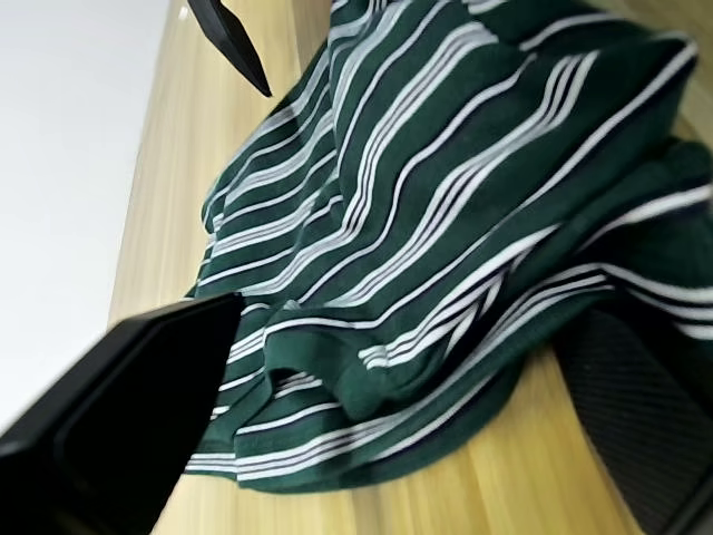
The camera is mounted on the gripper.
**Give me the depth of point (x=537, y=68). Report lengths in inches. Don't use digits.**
four inches

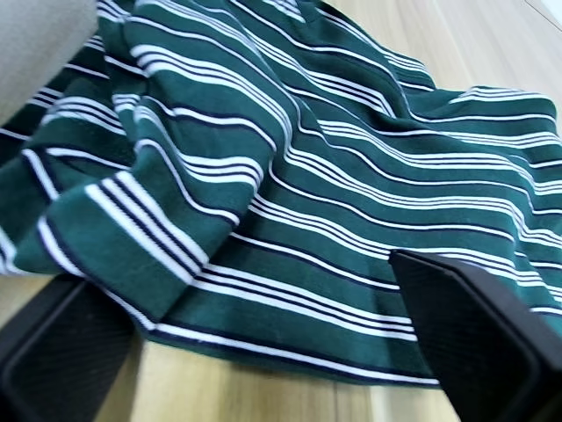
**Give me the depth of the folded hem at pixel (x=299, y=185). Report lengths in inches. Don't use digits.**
four inches

